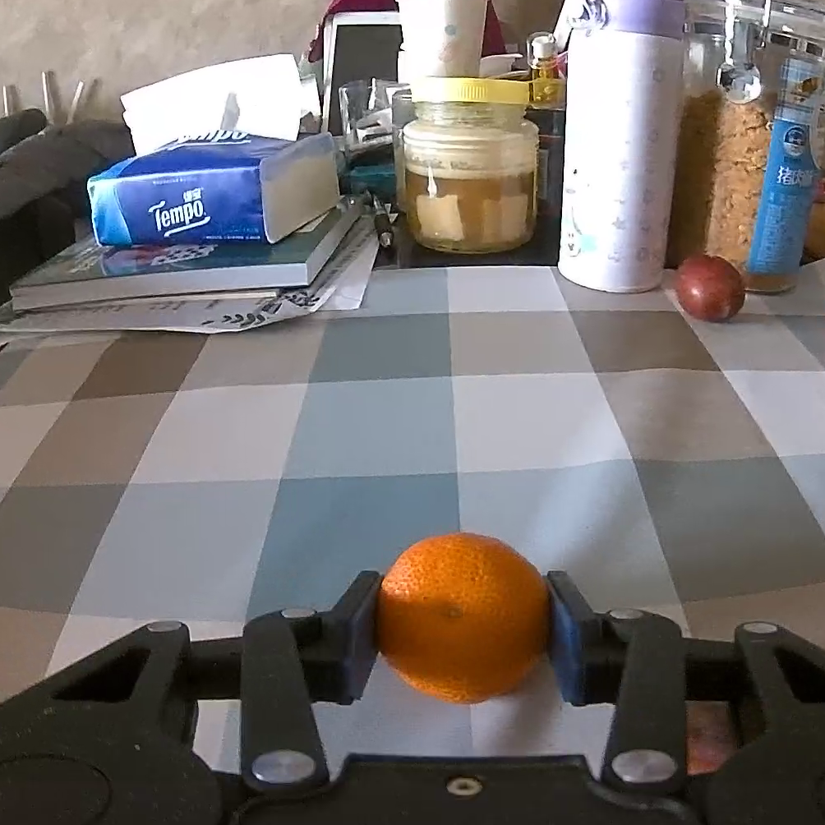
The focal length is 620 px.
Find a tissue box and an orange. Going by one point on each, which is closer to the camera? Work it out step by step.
Tissue box: at (217, 186), depth: about 33.4 cm
Orange: at (463, 606), depth: about 12.5 cm
Comparison: 12.5 < 33.4
Closer to the camera: orange
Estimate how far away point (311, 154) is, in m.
0.371
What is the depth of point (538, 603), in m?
0.130
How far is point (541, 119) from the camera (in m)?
0.392
